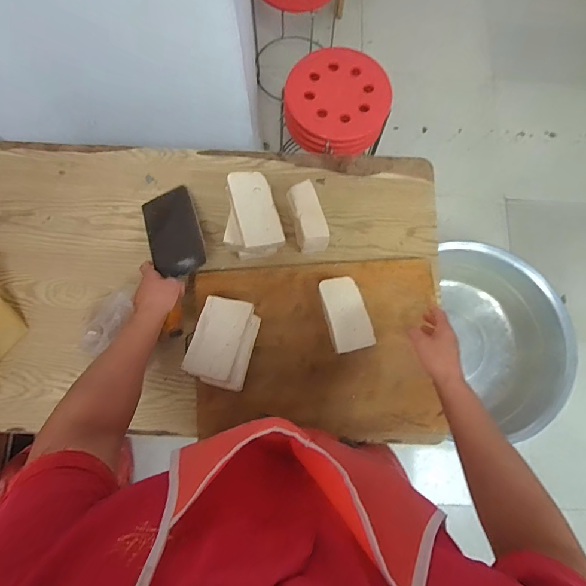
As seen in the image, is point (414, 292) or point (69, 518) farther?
point (414, 292)

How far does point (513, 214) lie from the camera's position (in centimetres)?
162.3

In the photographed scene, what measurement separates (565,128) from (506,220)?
50.5 centimetres

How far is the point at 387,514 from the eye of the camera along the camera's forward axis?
291mm

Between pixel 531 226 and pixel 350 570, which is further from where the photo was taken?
pixel 531 226

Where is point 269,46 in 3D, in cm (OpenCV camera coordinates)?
(-10.1, -105.0, 163.8)

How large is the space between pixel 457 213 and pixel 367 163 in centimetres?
97.1

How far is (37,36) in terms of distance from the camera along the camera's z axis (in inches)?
39.15

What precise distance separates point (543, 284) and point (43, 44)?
1.439 m

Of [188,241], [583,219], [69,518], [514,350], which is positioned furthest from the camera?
[583,219]

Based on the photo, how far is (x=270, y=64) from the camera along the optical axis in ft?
5.388

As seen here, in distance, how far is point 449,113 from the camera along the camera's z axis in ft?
5.400

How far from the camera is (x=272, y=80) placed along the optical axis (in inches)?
64.96

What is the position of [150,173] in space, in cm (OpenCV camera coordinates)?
(-30.2, -25.2, 81.4)

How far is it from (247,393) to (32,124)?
3.387ft

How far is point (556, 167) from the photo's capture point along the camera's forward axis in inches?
63.81

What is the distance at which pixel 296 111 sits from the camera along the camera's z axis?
1.116 m

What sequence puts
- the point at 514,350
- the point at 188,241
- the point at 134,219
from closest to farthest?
the point at 188,241, the point at 134,219, the point at 514,350

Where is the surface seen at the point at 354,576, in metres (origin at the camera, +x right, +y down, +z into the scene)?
(0.035, 0.164, 0.223)

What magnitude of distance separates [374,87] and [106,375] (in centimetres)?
105.4

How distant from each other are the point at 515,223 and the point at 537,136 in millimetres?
393

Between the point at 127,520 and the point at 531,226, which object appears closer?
the point at 127,520

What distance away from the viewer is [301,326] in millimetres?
732
